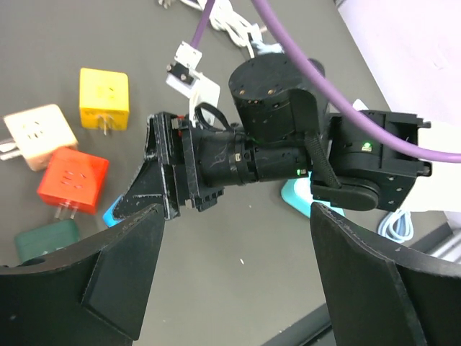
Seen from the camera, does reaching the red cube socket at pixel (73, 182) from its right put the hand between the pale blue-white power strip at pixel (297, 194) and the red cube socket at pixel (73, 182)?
yes

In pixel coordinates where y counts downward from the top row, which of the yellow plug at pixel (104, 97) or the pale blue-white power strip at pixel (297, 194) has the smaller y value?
the yellow plug

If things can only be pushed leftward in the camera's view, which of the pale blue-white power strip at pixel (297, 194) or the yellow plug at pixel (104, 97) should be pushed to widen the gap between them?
the yellow plug

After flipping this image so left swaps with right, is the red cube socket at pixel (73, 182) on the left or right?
right

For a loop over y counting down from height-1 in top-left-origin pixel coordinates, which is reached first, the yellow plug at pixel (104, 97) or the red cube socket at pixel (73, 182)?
the red cube socket

